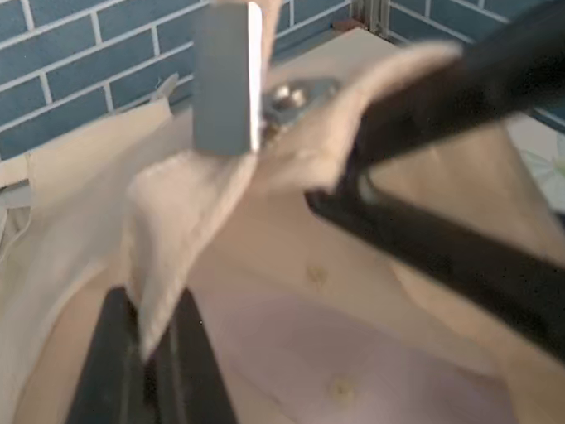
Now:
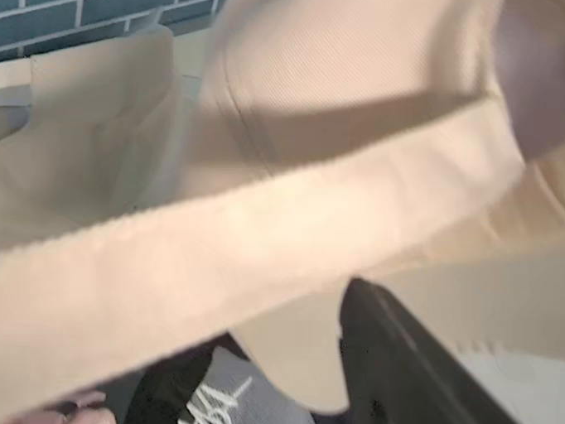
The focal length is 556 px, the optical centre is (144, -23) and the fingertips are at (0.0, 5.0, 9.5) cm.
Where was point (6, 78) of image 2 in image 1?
[3, 177]
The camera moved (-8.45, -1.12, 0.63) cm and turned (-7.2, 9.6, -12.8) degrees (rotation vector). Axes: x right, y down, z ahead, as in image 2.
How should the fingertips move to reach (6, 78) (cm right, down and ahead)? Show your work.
In image 1: (3, 177)
Lens distortion: small
With the camera's turn undone = (3, 177) rotated by (7.2, -9.6, 12.8) degrees = (-130, 64)
Shift in x = -130 - 6 = -136 px
Pixels from centre = -130 - 144 = -274 px
Depth = (focal length * move right - pixels from centre * move ahead) / shift = (556 * (-8.45) - (-274) * 0.63) / (-136) = (-4698.2 - (-172.62)) / (-136) = -4525.58 / (-136) = 33.3 cm
Right of the camera ≈ -8.2 cm
Down from the camera ≈ 5.6 cm
Offset = (right, down, depth) - fingertips = (-8.2, 5.6, 33.3) - (0.0, 5.0, 9.5) = (-8.2, 0.6, 23.8) cm
Between the fingers? no
